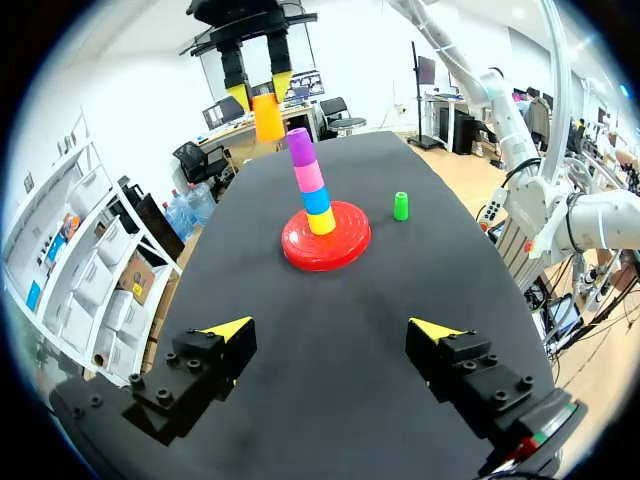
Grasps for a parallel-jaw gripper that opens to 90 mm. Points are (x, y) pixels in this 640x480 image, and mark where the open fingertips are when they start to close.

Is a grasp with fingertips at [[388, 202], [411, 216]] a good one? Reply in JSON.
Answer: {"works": true}

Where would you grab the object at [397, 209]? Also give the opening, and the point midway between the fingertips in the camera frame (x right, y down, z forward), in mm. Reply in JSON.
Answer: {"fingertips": [[389, 208], [412, 209]], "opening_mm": 46, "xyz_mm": [140, -70, 394]}

